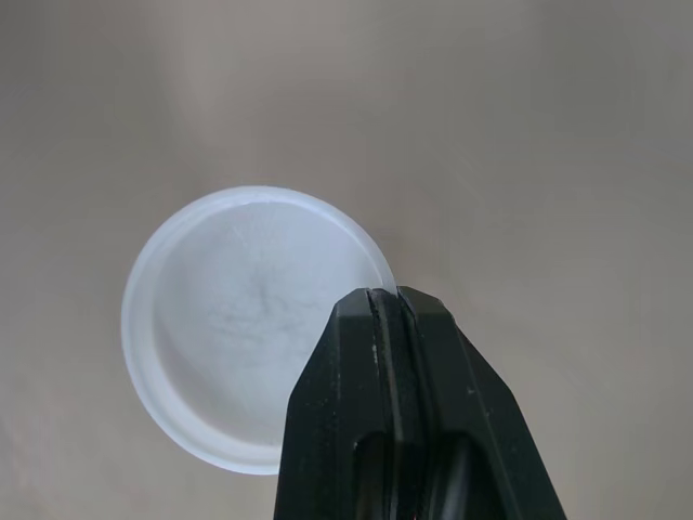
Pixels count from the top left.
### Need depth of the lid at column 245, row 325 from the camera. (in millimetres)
108 millimetres.

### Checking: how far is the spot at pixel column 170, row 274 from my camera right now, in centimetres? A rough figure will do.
10 centimetres.

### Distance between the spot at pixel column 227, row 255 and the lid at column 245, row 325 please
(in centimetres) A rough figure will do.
2 centimetres.

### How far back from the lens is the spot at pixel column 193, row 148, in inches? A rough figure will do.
5 inches.

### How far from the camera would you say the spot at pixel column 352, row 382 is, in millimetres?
62 millimetres.

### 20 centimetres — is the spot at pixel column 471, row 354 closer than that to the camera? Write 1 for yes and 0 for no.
1

